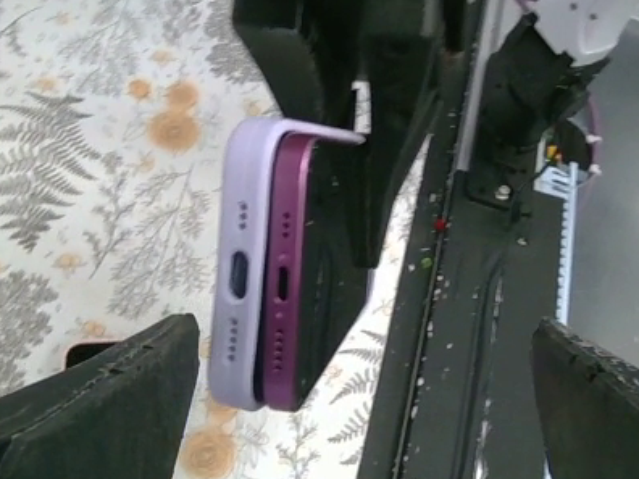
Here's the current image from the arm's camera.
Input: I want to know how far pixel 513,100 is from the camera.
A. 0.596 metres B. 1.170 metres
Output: A
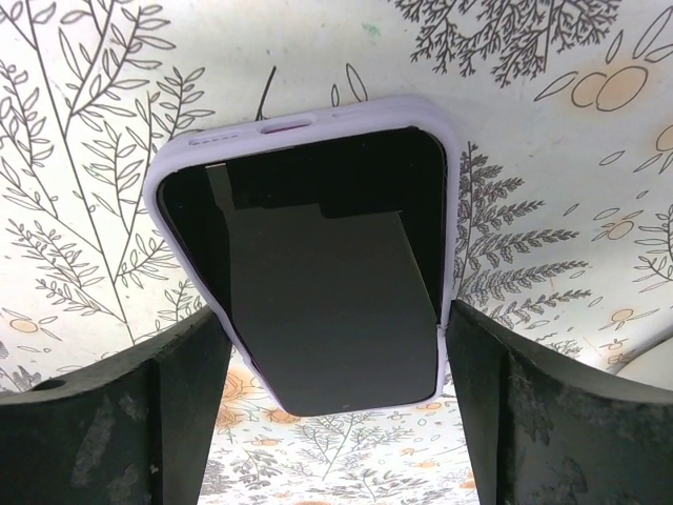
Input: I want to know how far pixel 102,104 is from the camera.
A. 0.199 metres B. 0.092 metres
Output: B
